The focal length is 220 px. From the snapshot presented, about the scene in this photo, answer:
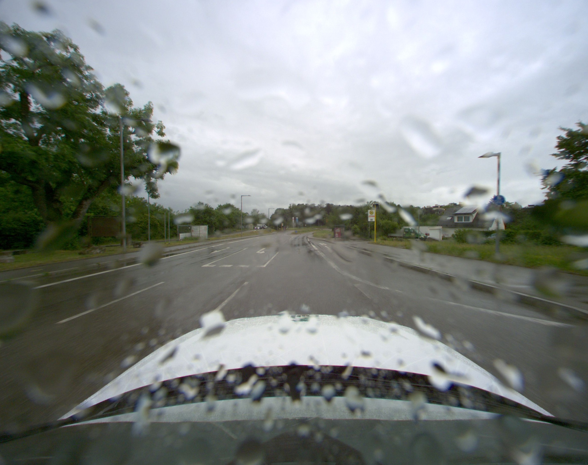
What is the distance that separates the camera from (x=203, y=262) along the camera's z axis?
10253 millimetres

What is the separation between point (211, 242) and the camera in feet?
77.1

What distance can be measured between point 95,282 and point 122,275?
3.58 ft

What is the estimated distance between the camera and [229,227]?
6442cm

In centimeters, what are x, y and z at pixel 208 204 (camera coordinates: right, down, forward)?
(-1915, -560, 4700)

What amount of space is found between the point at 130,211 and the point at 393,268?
121 feet

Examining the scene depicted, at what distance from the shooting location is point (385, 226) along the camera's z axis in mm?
39209

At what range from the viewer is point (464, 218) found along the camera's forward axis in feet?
154

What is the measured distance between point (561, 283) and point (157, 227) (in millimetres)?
39903

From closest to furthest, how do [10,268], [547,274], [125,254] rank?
[547,274] → [10,268] → [125,254]

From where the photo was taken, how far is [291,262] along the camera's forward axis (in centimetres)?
1015

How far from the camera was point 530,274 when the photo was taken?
6051 mm

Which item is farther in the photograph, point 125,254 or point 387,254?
point 125,254

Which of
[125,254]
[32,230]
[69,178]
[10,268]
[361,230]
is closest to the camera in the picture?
[10,268]

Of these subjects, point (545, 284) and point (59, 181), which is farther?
point (59, 181)

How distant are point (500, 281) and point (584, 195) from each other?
12562mm

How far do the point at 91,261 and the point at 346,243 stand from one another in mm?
17373

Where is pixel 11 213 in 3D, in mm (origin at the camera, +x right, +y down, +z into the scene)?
(-27094, -1693, 20786)

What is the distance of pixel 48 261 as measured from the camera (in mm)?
9248

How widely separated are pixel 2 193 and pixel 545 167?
150 ft

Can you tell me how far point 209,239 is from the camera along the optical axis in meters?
26.4

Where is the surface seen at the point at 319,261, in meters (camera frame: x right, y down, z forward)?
(1.01, 1.40, 10.32)

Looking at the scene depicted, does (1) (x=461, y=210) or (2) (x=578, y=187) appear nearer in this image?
(2) (x=578, y=187)
